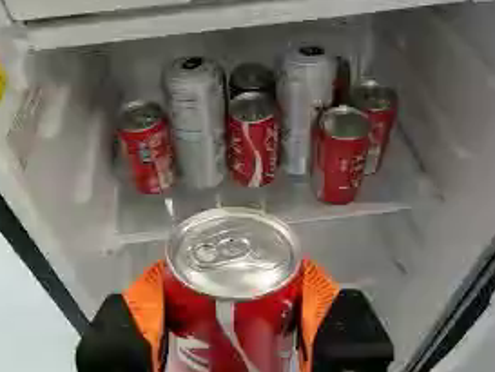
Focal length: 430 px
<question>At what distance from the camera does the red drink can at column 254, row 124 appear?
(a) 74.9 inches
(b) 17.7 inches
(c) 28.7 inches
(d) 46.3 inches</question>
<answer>b</answer>
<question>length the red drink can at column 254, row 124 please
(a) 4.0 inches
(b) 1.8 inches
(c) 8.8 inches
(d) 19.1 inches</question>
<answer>a</answer>
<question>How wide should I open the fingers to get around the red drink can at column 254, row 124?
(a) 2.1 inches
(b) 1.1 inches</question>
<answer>a</answer>
